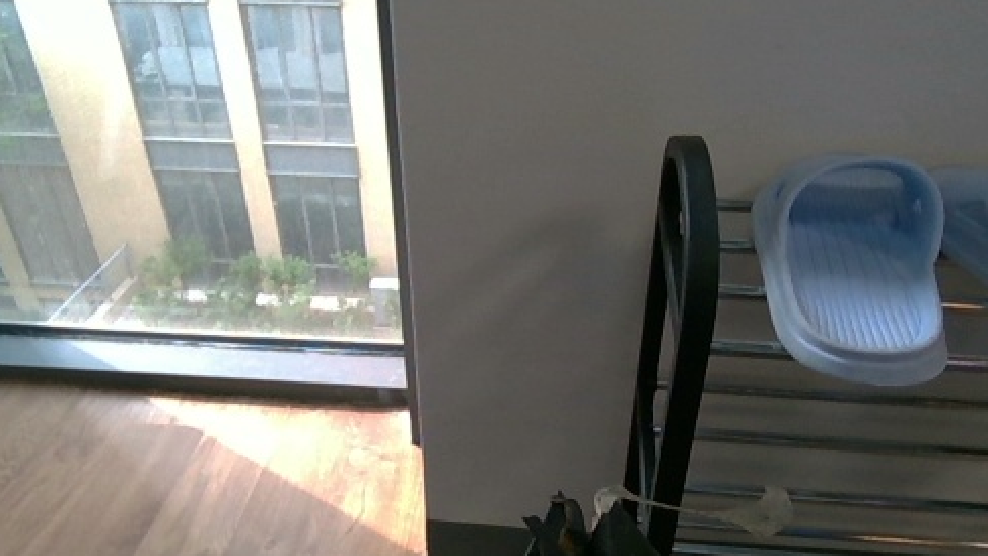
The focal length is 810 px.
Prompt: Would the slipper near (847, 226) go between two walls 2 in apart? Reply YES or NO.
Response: NO

